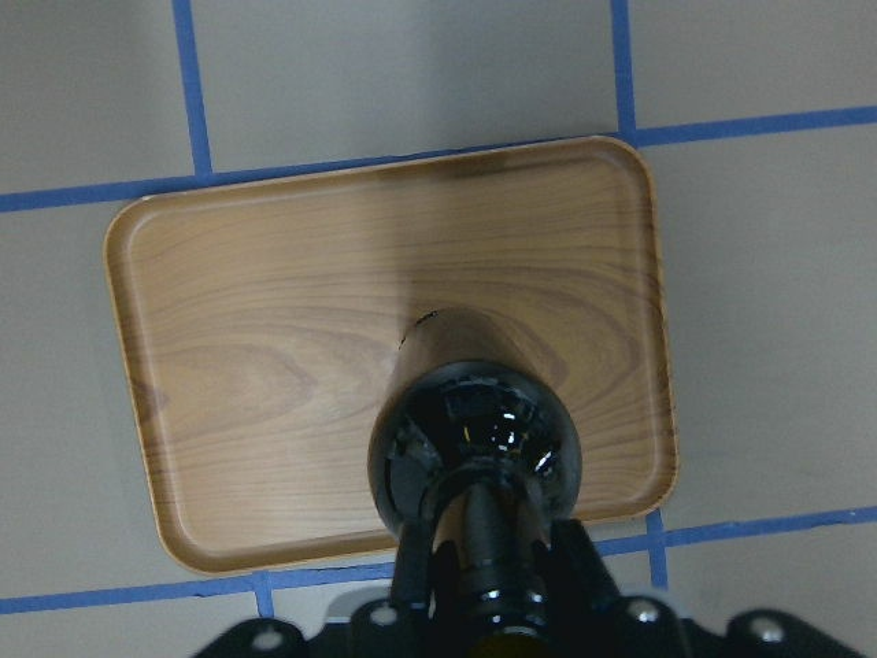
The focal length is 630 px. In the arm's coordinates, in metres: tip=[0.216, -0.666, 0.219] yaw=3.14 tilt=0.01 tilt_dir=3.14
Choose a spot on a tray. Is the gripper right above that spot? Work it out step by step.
Tray: at (266, 298)
Going straight down, the gripper lands at: (458, 389)
Gap right in the picture ≈ -0.110 m
Gap up in the picture ≈ 0.056 m
Picture right, in the arm's axes = (cos(yaw), sin(yaw)) = (cos(3.14), sin(3.14)) = (-1.000, 0.002)
Picture up, in the arm's axes = (-sin(yaw), cos(yaw)) = (-0.002, -1.000)
Move = gap right · picture right + gap up · picture up = -0.110 · (-1.000, 0.002) + 0.056 · (-0.002, -1.000) = (0.110, -0.056) m
Target = tip + move = (0.216, -0.666) + (0.110, -0.056) = (0.326, -0.722) m
Distance to move = √(0.110² + (-0.056)²) = 0.123 m
Lined up (within 0.02 m)? 0.123 ≥ 0.02, so no
